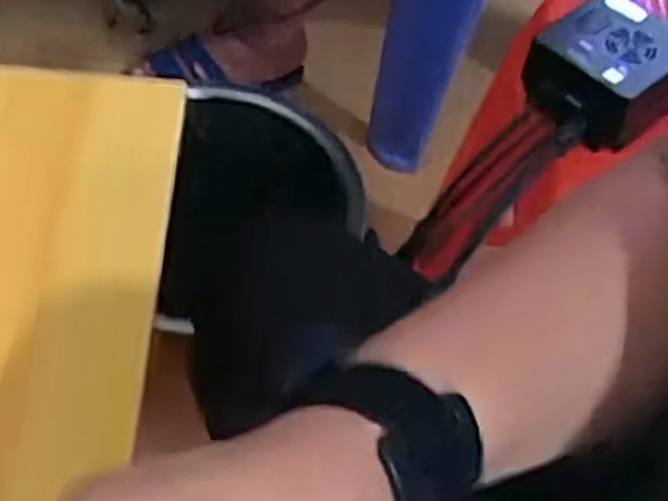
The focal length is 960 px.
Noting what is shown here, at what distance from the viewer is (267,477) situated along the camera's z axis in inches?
9.66

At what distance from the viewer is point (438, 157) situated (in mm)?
1101

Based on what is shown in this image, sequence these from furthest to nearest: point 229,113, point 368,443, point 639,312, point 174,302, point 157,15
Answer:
point 157,15, point 229,113, point 174,302, point 639,312, point 368,443

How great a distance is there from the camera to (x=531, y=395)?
0.994 feet

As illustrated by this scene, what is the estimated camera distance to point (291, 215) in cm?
90.9

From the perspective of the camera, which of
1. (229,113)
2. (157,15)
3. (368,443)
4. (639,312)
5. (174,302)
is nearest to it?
(368,443)

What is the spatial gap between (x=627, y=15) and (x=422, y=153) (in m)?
0.52

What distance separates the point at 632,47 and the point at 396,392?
1.125ft

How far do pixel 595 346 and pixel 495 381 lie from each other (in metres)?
0.04

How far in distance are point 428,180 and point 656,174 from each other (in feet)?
2.42

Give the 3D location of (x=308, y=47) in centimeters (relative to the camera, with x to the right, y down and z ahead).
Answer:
(-3.0, -23.5, 111.3)

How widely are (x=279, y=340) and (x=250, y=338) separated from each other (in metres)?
0.03

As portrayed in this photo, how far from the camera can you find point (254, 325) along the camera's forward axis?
86.6 centimetres

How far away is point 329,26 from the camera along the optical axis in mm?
1111

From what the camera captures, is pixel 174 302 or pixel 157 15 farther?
pixel 157 15

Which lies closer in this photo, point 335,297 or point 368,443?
point 368,443

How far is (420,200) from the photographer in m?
1.08

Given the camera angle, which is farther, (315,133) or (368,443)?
(315,133)

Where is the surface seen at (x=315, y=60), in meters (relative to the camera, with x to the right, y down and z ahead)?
(-0.022, -0.225, 1.134)

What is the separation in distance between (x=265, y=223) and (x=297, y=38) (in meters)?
0.29

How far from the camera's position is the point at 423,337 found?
0.30m

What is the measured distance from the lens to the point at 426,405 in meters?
0.28

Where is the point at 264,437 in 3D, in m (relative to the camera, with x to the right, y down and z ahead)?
(-0.019, 0.051, 0.266)
